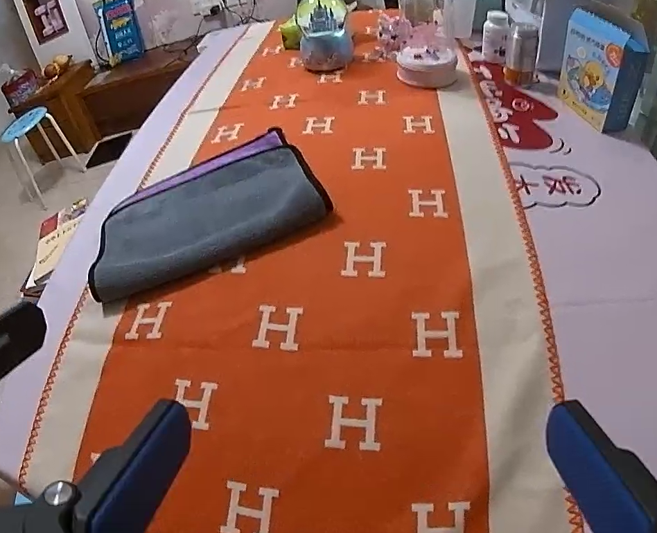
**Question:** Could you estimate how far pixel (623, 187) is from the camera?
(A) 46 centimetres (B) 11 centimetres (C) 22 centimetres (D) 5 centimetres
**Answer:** A

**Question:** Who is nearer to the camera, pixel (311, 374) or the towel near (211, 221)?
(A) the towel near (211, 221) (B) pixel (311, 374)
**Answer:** B

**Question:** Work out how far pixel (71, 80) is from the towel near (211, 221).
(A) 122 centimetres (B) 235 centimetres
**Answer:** B

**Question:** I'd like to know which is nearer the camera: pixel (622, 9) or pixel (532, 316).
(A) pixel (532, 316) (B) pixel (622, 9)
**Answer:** A

